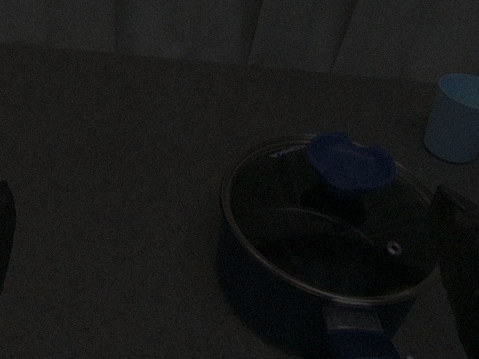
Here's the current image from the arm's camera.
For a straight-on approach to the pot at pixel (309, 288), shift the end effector 8 cm to the right and 19 cm down.
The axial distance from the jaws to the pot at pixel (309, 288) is 14 cm.
